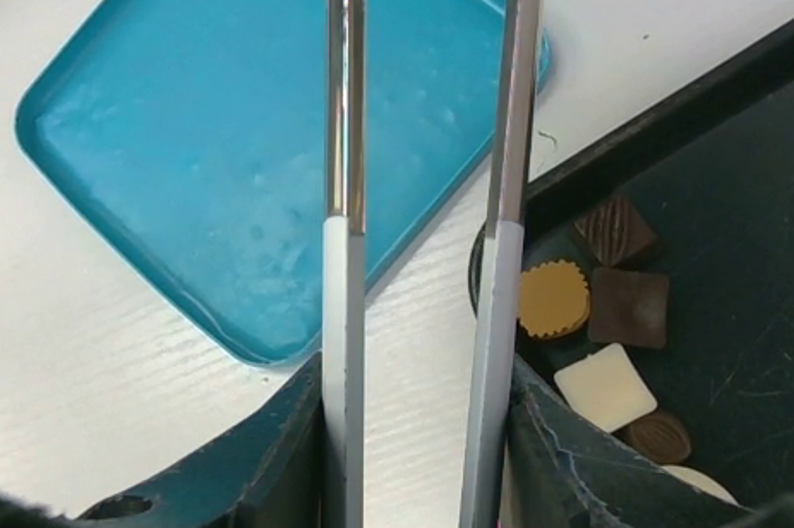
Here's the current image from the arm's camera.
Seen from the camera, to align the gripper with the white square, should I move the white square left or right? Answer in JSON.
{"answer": "left"}
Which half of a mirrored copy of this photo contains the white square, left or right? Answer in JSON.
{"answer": "left"}
